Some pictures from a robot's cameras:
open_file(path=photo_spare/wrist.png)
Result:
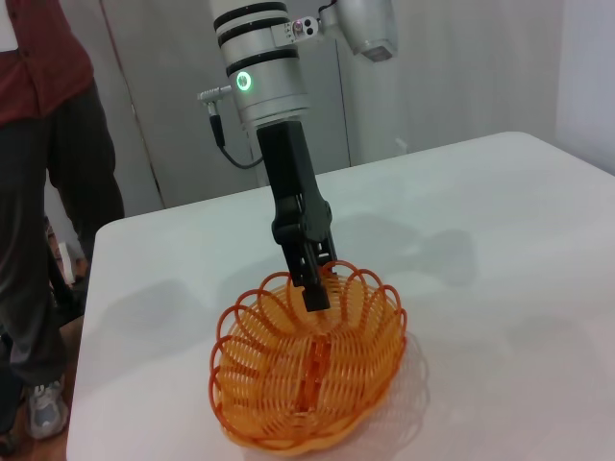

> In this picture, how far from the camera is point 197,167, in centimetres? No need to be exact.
205
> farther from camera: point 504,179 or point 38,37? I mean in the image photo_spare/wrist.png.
point 38,37
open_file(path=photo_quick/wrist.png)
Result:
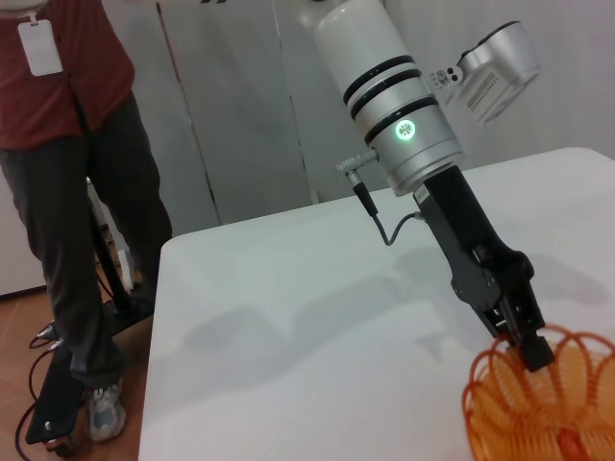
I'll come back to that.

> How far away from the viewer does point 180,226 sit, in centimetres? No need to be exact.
213
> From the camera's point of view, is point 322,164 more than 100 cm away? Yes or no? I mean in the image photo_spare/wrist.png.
Yes
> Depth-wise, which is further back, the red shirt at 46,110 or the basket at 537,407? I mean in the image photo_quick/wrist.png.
red shirt
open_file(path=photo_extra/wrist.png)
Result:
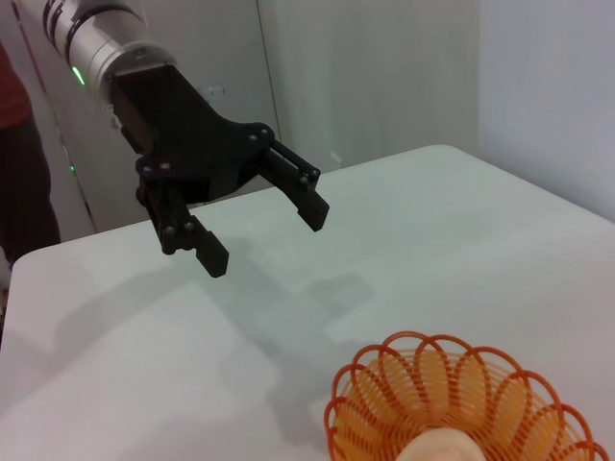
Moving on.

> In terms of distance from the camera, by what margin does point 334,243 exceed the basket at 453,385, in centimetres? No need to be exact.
26
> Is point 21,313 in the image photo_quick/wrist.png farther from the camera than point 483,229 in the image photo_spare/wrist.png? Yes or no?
Yes
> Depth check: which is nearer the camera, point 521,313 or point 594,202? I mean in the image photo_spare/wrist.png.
point 521,313
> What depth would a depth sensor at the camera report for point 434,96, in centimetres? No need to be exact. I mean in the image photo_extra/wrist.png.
100
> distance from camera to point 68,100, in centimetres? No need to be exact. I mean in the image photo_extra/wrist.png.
183
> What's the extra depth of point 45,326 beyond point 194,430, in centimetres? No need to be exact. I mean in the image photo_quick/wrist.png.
174
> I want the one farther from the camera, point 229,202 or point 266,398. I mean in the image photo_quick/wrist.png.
point 229,202
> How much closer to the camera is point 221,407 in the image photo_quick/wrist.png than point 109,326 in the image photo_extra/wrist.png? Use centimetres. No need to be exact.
8
